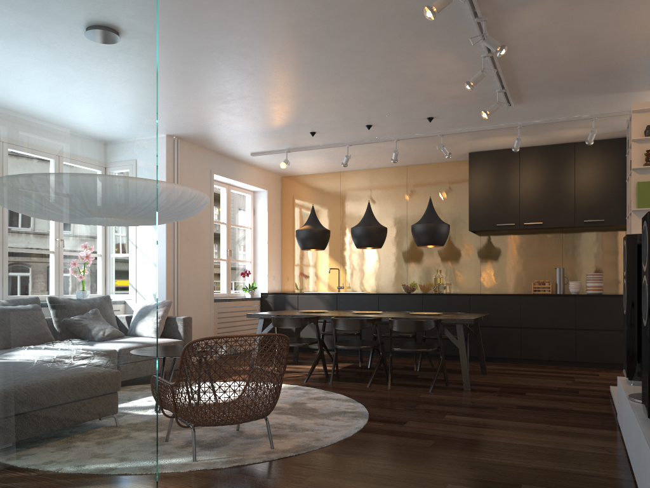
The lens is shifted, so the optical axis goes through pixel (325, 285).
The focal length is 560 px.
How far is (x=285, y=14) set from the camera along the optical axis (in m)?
3.72

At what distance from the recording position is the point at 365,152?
299 inches

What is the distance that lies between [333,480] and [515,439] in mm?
1403

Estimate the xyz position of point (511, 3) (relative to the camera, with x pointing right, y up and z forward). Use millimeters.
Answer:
(1189, 1803, 3583)

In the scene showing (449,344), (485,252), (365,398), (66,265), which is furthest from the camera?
(485,252)

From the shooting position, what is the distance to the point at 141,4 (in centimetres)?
236

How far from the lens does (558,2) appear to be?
3.57m

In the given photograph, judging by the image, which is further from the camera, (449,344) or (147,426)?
(449,344)

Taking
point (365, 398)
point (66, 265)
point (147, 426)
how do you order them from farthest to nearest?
point (365, 398)
point (66, 265)
point (147, 426)

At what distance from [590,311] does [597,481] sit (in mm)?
4350

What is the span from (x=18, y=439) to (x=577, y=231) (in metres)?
6.92

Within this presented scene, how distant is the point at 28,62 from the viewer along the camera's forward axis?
2647 millimetres

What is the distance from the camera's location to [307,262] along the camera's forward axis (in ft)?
29.7

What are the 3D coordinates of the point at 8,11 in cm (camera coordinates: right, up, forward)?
(-152, 132, 270)

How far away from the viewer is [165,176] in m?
6.68

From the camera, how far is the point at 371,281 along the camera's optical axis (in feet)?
28.3

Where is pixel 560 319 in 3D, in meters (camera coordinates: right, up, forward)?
(2.88, -0.40, 6.88)

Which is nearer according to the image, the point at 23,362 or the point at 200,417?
the point at 23,362

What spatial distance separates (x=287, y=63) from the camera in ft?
14.9

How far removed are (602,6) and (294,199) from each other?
19.7ft

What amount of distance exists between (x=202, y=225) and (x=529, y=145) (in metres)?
4.34

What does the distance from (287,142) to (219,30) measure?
10.2 ft
